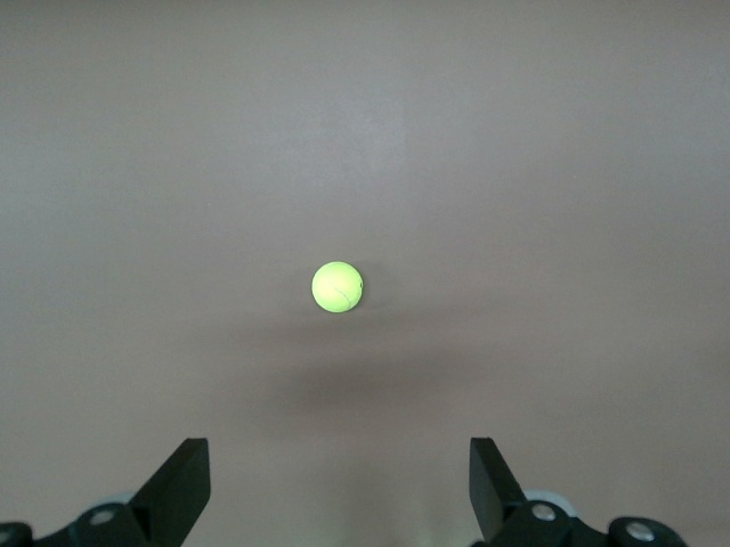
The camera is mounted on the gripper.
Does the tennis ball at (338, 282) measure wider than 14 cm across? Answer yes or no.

no

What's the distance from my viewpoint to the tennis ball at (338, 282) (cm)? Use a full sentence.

By my estimate, the tennis ball at (338, 282) is 54.8 cm from the camera.

